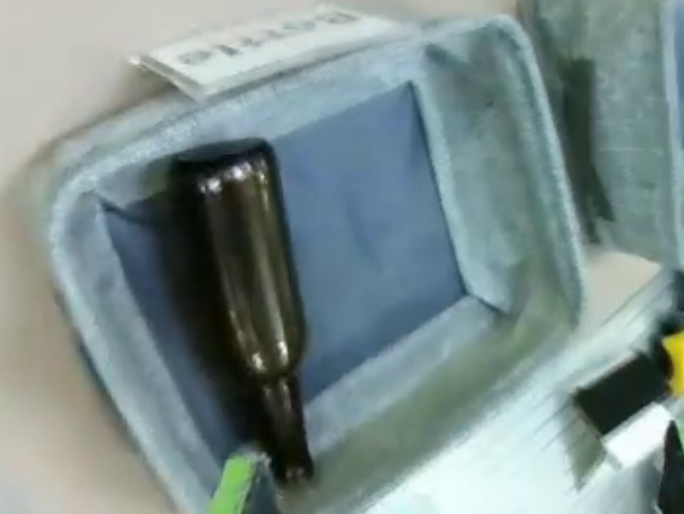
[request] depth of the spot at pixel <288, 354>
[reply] 361 millimetres
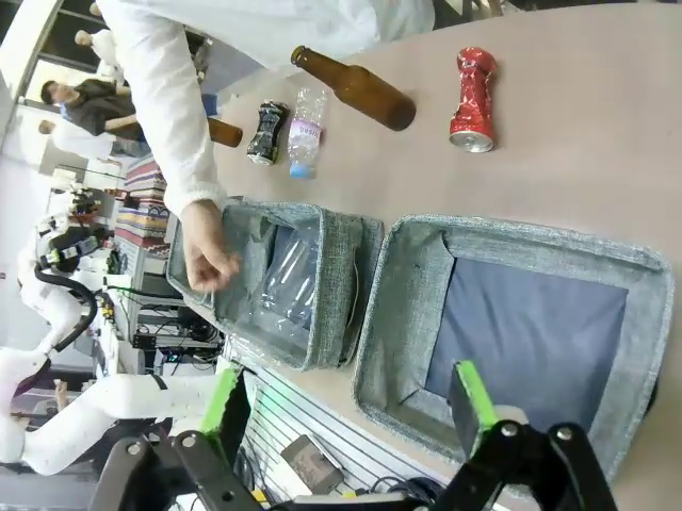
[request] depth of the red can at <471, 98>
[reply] 400 millimetres
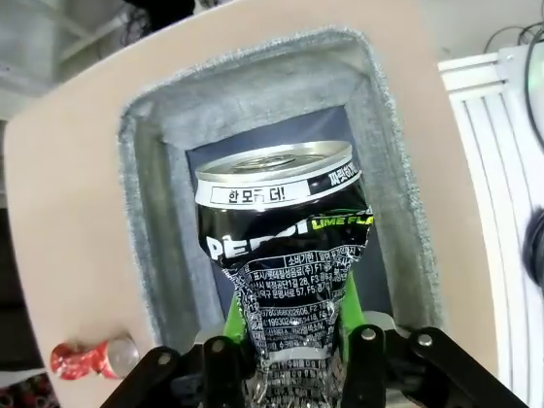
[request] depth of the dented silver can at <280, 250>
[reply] 98 millimetres
